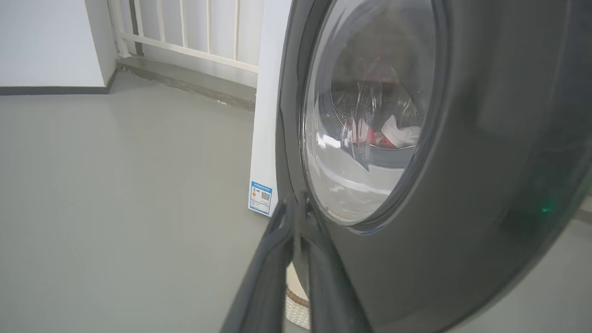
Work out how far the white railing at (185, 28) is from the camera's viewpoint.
111.8 centimeters
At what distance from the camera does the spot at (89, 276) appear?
51.0 centimeters
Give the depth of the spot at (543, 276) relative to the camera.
67.8 centimeters
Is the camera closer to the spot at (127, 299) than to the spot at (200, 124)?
yes
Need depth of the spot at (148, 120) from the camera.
108.2 centimeters
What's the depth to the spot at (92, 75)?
108.0 centimeters
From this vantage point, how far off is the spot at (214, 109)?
124.2 centimeters
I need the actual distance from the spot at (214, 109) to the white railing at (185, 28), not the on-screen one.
41.7 centimeters
